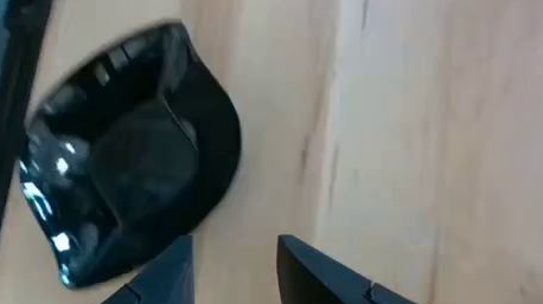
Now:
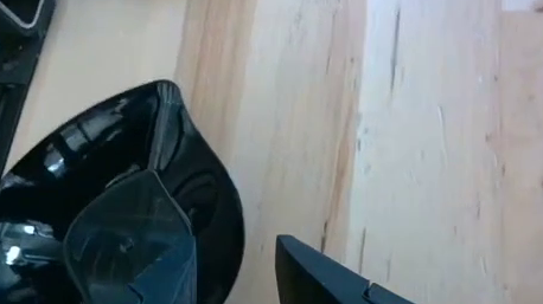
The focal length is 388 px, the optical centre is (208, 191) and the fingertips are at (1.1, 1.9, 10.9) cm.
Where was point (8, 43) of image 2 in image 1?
out of view
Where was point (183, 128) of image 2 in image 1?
[189, 64]
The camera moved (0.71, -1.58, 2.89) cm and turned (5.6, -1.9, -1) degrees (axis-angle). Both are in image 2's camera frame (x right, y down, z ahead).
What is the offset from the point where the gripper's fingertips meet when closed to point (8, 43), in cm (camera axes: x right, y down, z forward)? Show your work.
Same point in image 1: out of view, so can't triangulate
Estimated depth ≈ 17.3 cm
Right of the camera = (x − centre x) × depth ÷ focal length = (8 − 208) × 17.3 ÷ 388 = -8.9 cm
Down from the camera = (y − centre y) × depth ÷ focal length = (43 − 191) × 17.3 ÷ 388 = -6.6 cm
From the fingertips = (right, down, depth) − fingertips = (-8.9, -6.6, 17.3) − (1.1, 1.9, 10.9) = (-10.0, -8.5, 6.4) cm
Between the fingers? no
